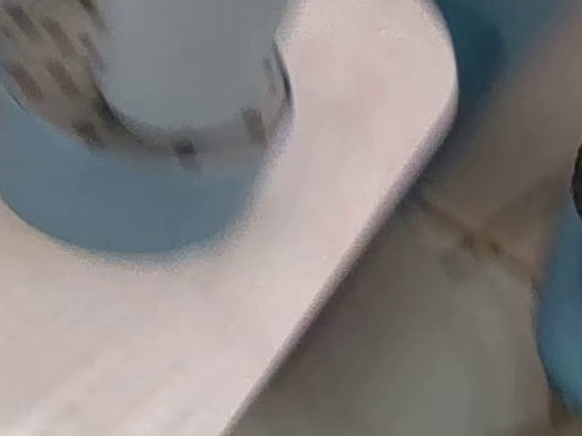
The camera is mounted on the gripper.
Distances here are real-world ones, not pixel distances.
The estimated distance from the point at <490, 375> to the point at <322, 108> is 1033 mm.
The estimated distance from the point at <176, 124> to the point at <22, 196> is 69 mm.
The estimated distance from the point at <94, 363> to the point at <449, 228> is 1348 mm.
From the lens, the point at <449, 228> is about 1580 mm away.
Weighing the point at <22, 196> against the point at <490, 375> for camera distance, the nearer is the point at <22, 196>.
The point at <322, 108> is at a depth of 451 mm.
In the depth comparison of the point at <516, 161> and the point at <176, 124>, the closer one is the point at <176, 124>.
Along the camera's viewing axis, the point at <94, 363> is 283 mm out.
